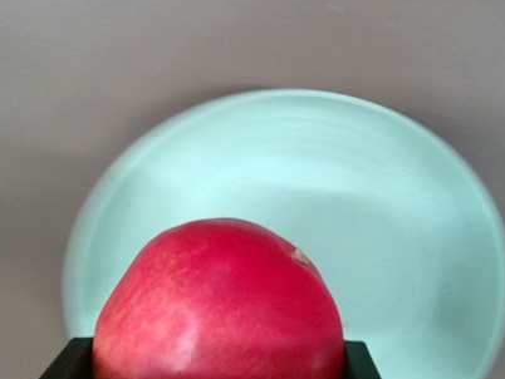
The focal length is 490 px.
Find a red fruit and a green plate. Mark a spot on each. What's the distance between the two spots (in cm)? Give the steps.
Red fruit: at (219, 340), depth ≈ 11.9 cm
Green plate: at (397, 224), depth ≈ 26.5 cm
Difference in the image plane ≈ 8.8 cm
Depth difference = 26.5 - 11.9 = 14.6 cm
Distance = sqrt(difference in the image plane^2 + depth difference^2) = sqrt(8.8^2 + 14.6^2) = 17.0 cm
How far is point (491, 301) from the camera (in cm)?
26.2
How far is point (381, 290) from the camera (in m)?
0.276
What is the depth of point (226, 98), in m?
0.233
